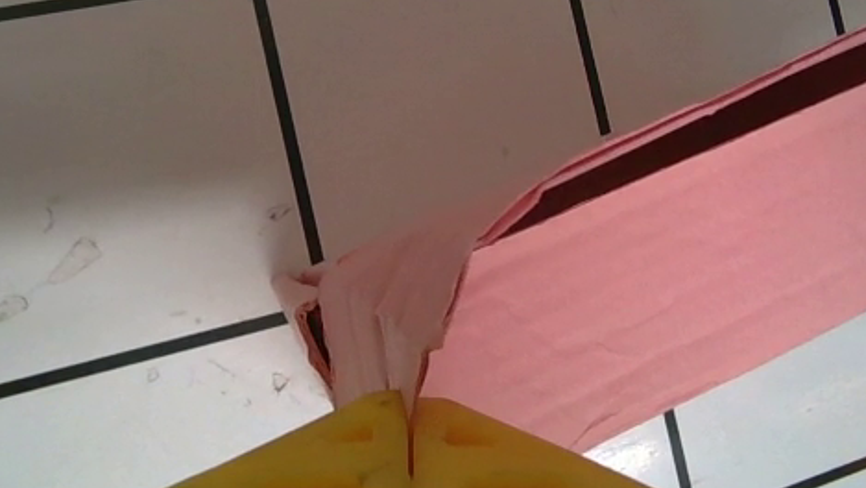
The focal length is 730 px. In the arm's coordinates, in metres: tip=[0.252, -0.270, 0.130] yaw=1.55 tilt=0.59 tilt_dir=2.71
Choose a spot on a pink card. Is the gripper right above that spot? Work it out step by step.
Pink card: at (577, 304)
Going straight down, the gripper lands at: (297, 321)
Error right in the image ~ 0.031 m
Error up in the image ~ 0.015 m
Image right, in the arm's axes = (cos(yaw), sin(yaw)) = (cos(1.55), sin(1.55)) = (0.021, 1.000)
Image up, in the arm's axes = (-sin(yaw), cos(yaw)) = (-1.000, 0.021)
Move = error right * image right + error up * image up = 0.031 * (0.021, 1.000) + 0.015 * (-1.000, 0.021) = (-0.014, 0.031) m
New position = tip + move = (0.252, -0.270) + (-0.014, 0.031) = (0.238, -0.239) m
Distance to move = sqrt((-0.014)**2 + 0.031**2) = 0.034 m
Lined up (within 0.02 m)? 0.034 >= 0.02, so no
